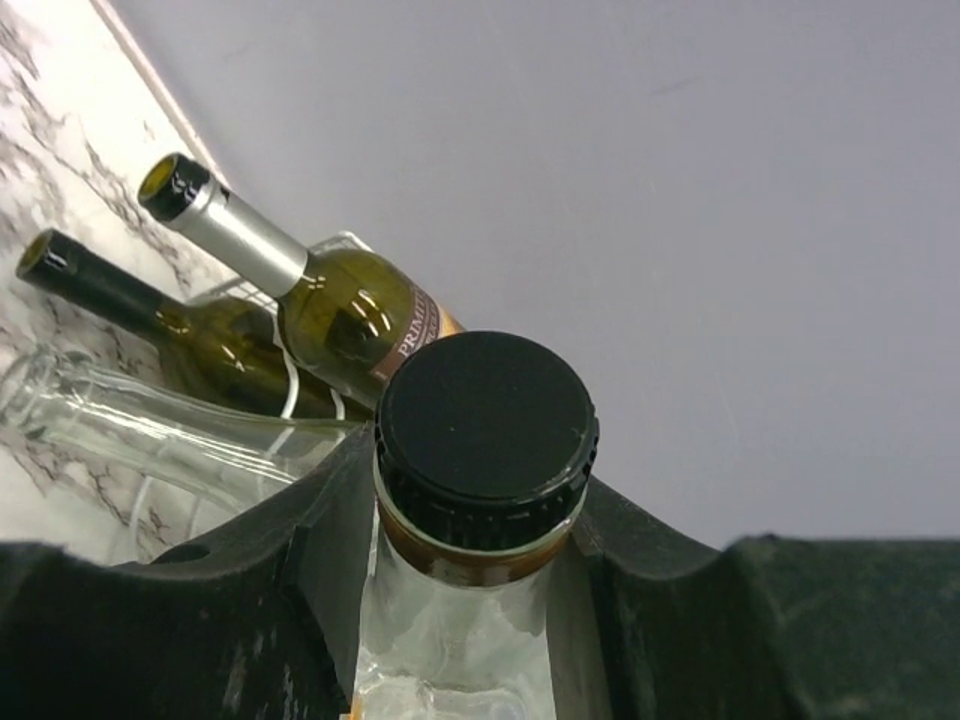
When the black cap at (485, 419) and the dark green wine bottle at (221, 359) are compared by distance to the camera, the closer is the black cap.
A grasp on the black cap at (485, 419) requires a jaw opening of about 0.032 metres.
